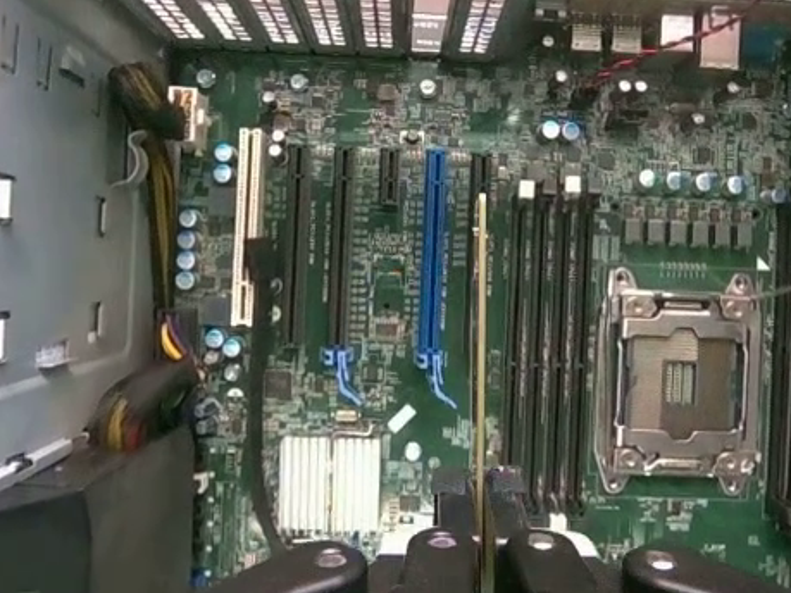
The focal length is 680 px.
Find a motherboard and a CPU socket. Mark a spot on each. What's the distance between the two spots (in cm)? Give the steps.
Motherboard: at (640, 199), depth: about 31.3 cm
CPU socket: at (678, 371), depth: about 31.1 cm
Gap in the image plane: about 8.1 cm
Depth gap = 31.3 - 31.1 = 0.2 cm
Total distance = sqrt(gap in the image plane^2 + depth gap^2) = sqrt(8.1^2 + 0.2^2) = 8.1 cm
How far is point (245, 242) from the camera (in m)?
0.283
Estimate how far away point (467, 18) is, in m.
0.261
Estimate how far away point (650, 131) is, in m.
0.314
